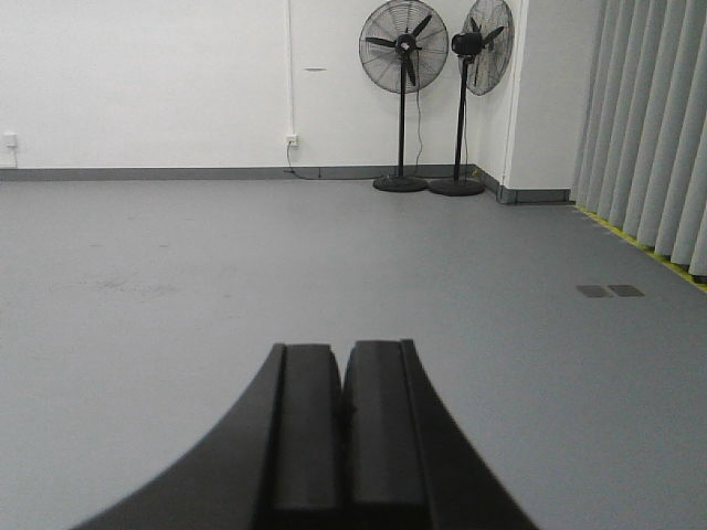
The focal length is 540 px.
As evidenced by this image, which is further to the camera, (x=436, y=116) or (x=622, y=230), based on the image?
(x=436, y=116)

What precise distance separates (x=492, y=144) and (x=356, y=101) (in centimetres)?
102.4

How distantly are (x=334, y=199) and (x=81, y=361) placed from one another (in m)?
2.11

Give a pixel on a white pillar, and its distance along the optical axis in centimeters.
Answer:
(547, 89), 327.6 centimeters

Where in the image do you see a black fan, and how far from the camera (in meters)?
[405,46], 3.719 meters

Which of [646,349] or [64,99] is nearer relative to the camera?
[646,349]

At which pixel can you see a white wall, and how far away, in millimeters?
(167, 77), 3962 millimeters

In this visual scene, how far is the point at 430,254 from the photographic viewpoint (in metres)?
2.72

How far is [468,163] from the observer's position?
4167 mm

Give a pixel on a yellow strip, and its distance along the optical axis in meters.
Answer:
(646, 248), 2.754 meters

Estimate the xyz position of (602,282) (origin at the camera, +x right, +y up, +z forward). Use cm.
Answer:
(114.4, -17.6, 240.3)

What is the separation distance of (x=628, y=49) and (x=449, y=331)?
1845mm

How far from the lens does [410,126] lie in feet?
13.35

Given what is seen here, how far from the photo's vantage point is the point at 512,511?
8.2cm

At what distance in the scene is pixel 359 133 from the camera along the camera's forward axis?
410.4 cm

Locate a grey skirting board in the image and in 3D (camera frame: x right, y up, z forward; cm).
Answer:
(167, 172), at (-131.3, 52.6, 420.1)

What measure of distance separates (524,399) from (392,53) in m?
2.86

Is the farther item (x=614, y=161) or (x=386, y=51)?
(x=386, y=51)

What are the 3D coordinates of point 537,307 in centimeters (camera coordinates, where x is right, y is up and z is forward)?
(78.2, -26.1, 217.7)

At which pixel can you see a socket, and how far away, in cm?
[293, 139], 407.7 cm

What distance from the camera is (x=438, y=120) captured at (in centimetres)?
405.6

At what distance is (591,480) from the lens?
4.361ft

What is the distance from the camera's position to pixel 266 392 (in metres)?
0.11
